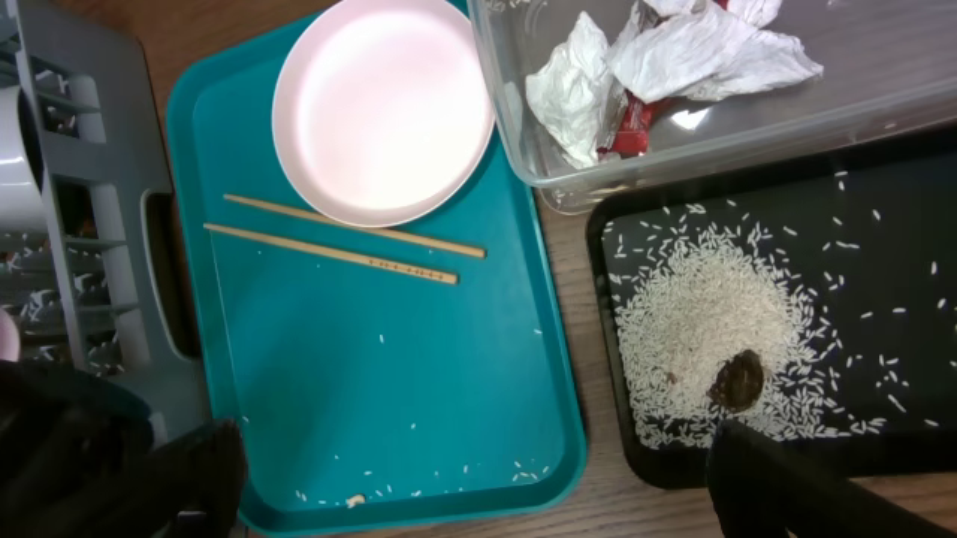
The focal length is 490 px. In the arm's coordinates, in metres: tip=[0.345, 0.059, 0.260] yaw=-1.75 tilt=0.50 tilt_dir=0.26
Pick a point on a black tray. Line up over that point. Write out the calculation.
Black tray: at (899, 180)
Going straight down, the gripper lands at: (558, 325)
Offset right in the image ~ 0.210 m
Offset up in the image ~ 0.096 m
Image right, in the arm's axes = (cos(yaw), sin(yaw)) = (cos(-1.75), sin(-1.75)) = (-0.178, -0.984)
Image up, in the arm's axes = (-sin(yaw), cos(yaw)) = (0.984, -0.178)
Move = offset right * image right + offset up * image up = 0.210 * (-0.178, -0.984) + 0.096 * (0.984, -0.178) = (0.057, -0.224) m
Goal = tip + move = (0.345, 0.059) + (0.057, -0.224) = (0.402, -0.165) m
Distance to move = sqrt(0.057**2 + (-0.224)**2) = 0.231 m
Lined up before moving (within 0.02 m)? 0.231 >= 0.02, so no
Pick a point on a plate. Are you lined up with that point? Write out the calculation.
Plate: at (383, 120)
Going straight down, the gripper lands at: (558, 325)
Offset right in the image ~ -0.141 m
Offset up in the image ~ 0.160 m
Image right, in the arm's axes = (cos(yaw), sin(yaw)) = (cos(-1.75), sin(-1.75)) = (-0.178, -0.984)
Image up, in the arm's axes = (-sin(yaw), cos(yaw)) = (0.984, -0.178)
Move = offset right * image right + offset up * image up = -0.141 * (-0.178, -0.984) + 0.160 * (0.984, -0.178) = (0.183, 0.110) m
Goal = tip + move = (0.345, 0.059) + (0.183, 0.110) = (0.528, 0.169) m
Distance to move = sqrt(0.183**2 + 0.110**2) = 0.214 m
Lined up (within 0.02 m)? 0.214 >= 0.02, so no
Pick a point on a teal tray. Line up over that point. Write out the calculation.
Teal tray: at (391, 380)
Going straight down, the gripper lands at: (558, 325)
Offset right in the image ~ -0.132 m
Offset up in the image ~ -0.048 m
Image right, in the arm's axes = (cos(yaw), sin(yaw)) = (cos(-1.75), sin(-1.75)) = (-0.178, -0.984)
Image up, in the arm's axes = (-sin(yaw), cos(yaw)) = (0.984, -0.178)
Move = offset right * image right + offset up * image up = -0.132 * (-0.178, -0.984) + (-0.048) * (0.984, -0.178) = (-0.024, 0.138) m
Goal = tip + move = (0.345, 0.059) + (-0.024, 0.138) = (0.321, 0.197) m
Distance to move = sqrt((-0.024)**2 + 0.138**2) = 0.140 m
Lined up before moving (within 0.02 m)? 0.140 >= 0.02, so no
